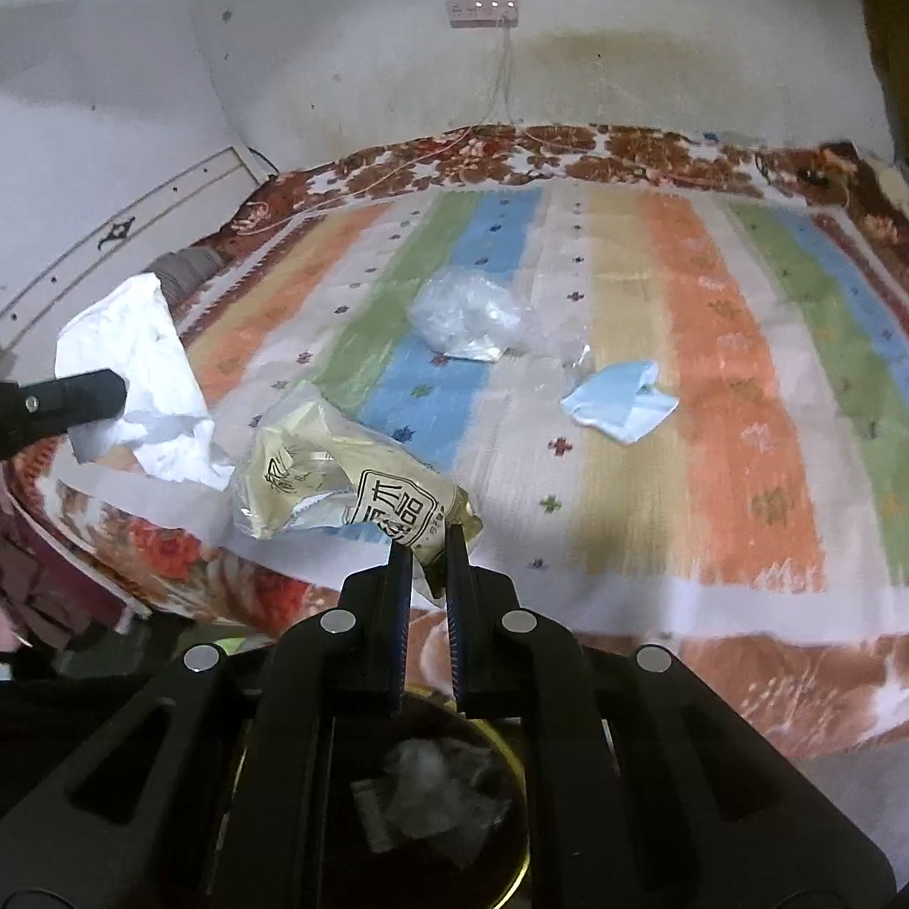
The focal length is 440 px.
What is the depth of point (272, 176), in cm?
129.8
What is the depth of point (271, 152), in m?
1.261
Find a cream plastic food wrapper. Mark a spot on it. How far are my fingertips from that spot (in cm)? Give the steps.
Where the fingertips would meet: at (428, 552), depth ~ 12.9 cm
Cream plastic food wrapper: at (343, 492), depth ~ 12.1 cm
Forward = object depth - fingertip depth = 12.1 - 12.9 = -0.8 cm
Right of the fingertips ~ -2.4 cm
Down from the fingertips ~ -2.0 cm
Straight-line distance = sqrt(forward**2 + right**2 + down**2) = sqrt((-0.8)**2 + (-2.4)**2 + (-2.0)**2) = 3.2 cm
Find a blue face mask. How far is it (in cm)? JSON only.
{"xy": [622, 402], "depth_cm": 33.7}
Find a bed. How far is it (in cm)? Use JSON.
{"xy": [714, 424], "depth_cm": 32.7}
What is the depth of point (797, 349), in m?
0.352
